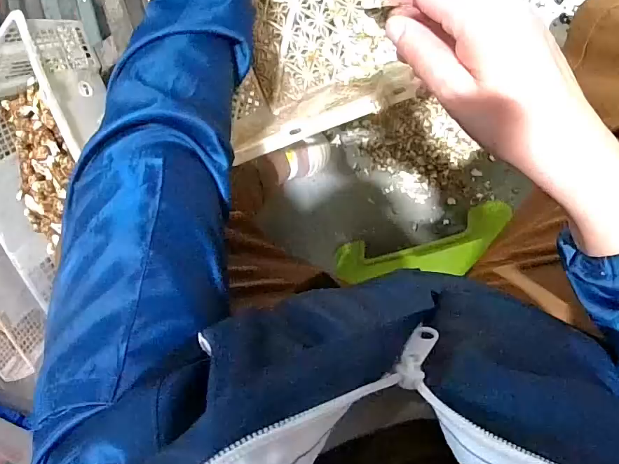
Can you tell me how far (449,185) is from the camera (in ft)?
2.526

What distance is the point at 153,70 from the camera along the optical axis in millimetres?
272

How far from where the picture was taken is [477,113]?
0.185 metres

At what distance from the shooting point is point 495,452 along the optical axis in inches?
4.09

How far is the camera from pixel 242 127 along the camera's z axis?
1.869ft

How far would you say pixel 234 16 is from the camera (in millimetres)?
321

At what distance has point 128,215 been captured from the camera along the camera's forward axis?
0.716 feet

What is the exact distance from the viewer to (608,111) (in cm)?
29.5

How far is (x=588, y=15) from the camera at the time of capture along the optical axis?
15.63 inches
